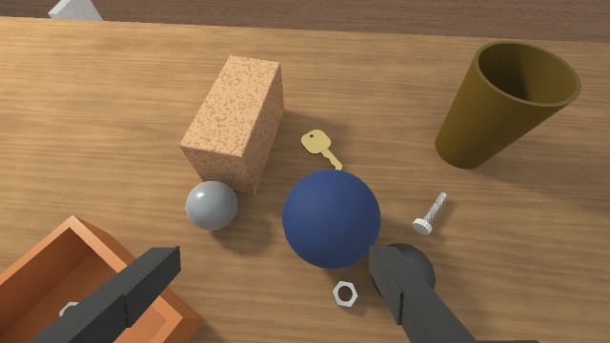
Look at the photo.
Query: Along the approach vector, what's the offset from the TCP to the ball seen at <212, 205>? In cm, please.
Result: 8.8 centimeters
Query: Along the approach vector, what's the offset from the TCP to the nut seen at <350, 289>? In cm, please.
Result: 7.7 centimeters
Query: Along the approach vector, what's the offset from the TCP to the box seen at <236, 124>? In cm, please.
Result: 10.5 centimeters
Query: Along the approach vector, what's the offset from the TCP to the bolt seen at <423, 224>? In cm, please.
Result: 10.0 centimeters
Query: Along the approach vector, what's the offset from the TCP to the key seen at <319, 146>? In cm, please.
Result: 16.4 centimeters
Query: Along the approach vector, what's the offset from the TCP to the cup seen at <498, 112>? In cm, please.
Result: 8.5 centimeters
